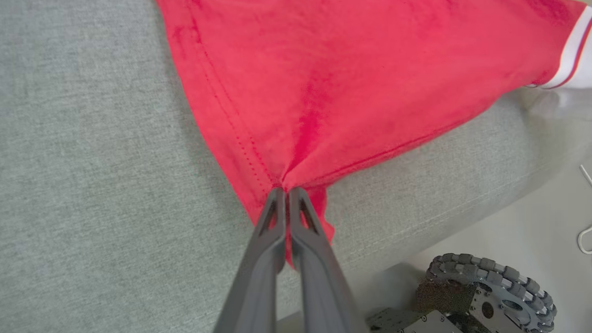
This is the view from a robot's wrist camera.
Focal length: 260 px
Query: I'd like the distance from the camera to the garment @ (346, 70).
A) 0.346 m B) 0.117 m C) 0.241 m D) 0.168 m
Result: D
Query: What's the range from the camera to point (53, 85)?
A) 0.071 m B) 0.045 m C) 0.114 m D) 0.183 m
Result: C
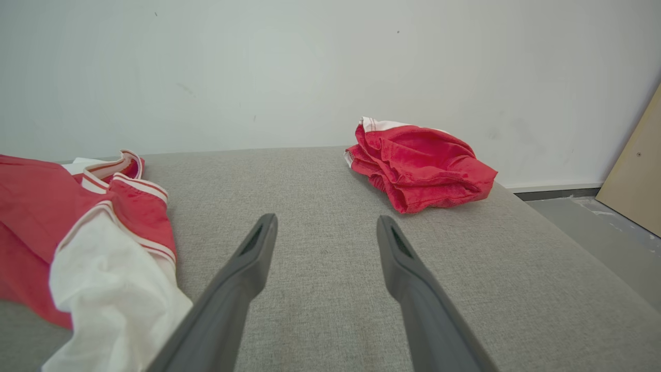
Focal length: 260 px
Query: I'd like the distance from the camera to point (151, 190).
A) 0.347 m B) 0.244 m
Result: B
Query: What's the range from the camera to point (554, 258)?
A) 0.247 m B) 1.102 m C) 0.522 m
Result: A
